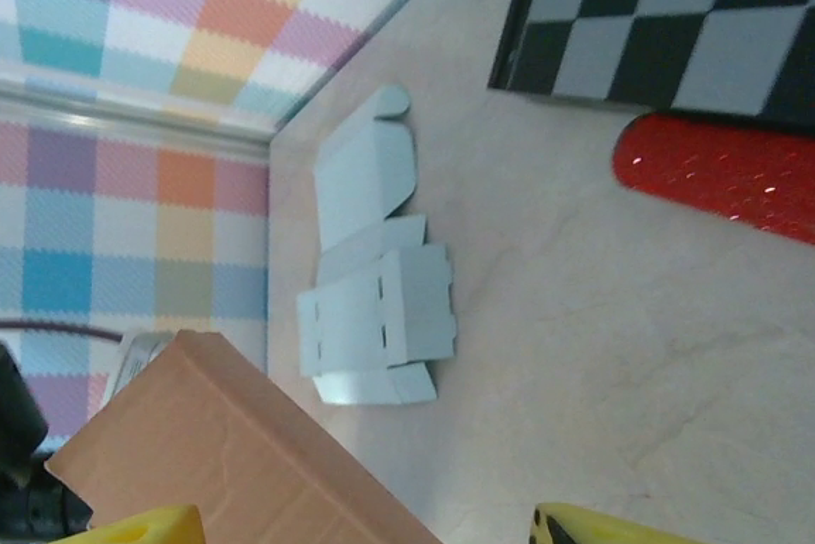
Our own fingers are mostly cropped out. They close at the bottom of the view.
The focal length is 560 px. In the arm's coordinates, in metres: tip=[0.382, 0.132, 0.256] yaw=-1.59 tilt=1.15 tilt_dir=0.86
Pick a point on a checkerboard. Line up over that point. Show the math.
Checkerboard: at (674, 40)
Spot straight below the gripper: right of the picture
Gap right in the picture ≈ -0.042 m
Gap up in the picture ≈ 0.190 m
Picture right, in the arm's axes = (cos(yaw), sin(yaw)) = (cos(-1.59), sin(-1.59)) = (-0.019, -1.000)
Picture up, in the arm's axes = (-sin(yaw), cos(yaw)) = (1.000, -0.019)
Move = gap right · picture right + gap up · picture up = -0.042 · (-0.019, -1.000) + 0.190 · (1.000, -0.019) = (0.191, 0.038) m
Target = tip + move = (0.382, 0.132) + (0.191, 0.038) = (0.573, 0.170) m
Distance to move = √(0.191² + 0.038²) = 0.195 m
Already lined up (within 0.02 m)? 0.195 ≥ 0.02, so no
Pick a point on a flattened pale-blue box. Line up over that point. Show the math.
Flattened pale-blue box: at (376, 308)
Spot straight below the gripper: right of the picture
Gap right in the picture ≈ -0.348 m
Gap up in the picture ≈ 0.119 m
Picture right, in the arm's axes = (cos(yaw), sin(yaw)) = (cos(-1.59), sin(-1.59)) = (-0.019, -1.000)
Picture up, in the arm's axes = (-sin(yaw), cos(yaw)) = (1.000, -0.019)
Move = gap right · picture right + gap up · picture up = -0.348 · (-0.019, -1.000) + 0.119 · (1.000, -0.019) = (0.126, 0.346) m
Target = tip + move = (0.382, 0.132) + (0.126, 0.346) = (0.508, 0.478) m
Distance to move = √(0.126² + 0.346²) = 0.368 m
Already lined up (within 0.02 m)? 0.368 ≥ 0.02, so no
